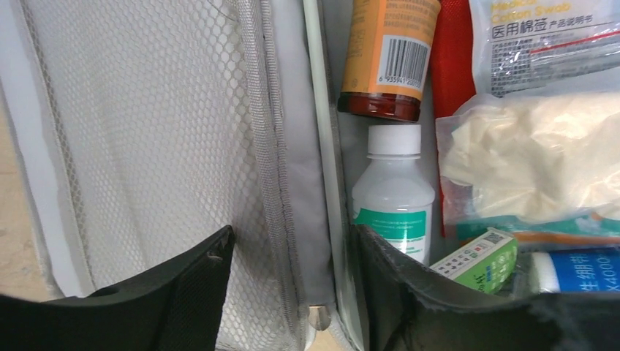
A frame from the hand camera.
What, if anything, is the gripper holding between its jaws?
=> Nothing that can be seen
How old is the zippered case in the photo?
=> The photo can't show how old the case is.
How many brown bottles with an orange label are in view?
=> There is one brown bottle with an orange label.
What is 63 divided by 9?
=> 7
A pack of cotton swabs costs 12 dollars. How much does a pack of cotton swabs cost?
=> 12 dollars
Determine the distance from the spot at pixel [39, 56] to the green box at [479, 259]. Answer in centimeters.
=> ~27 centimetres.
